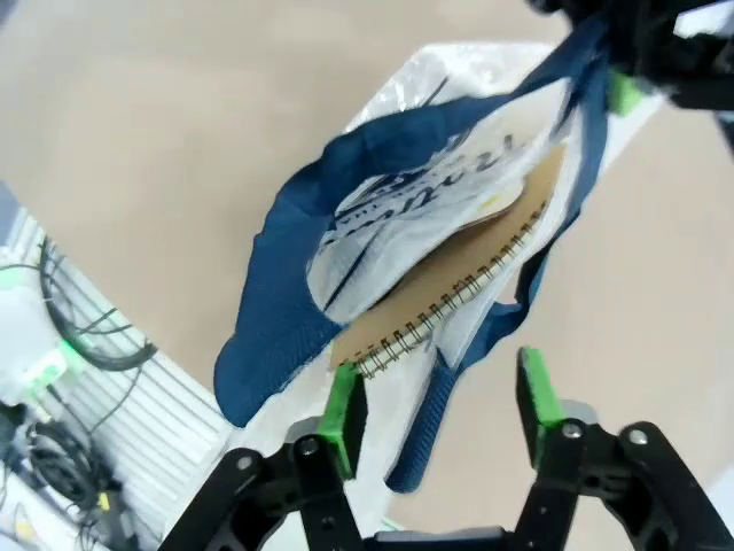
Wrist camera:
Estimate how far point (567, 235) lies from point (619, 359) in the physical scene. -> Roughly 15.4 centimeters
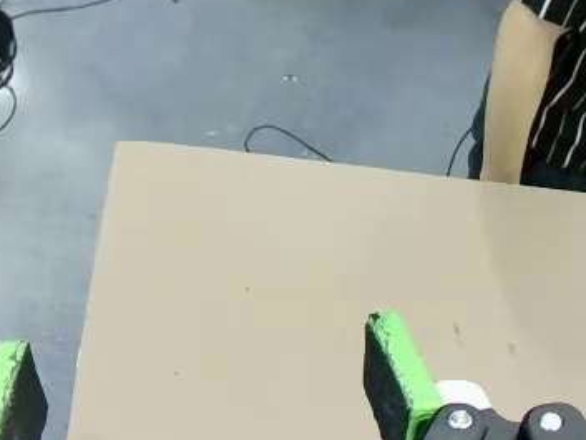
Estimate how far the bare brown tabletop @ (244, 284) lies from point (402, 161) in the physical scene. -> Roughly 144.2 centimeters
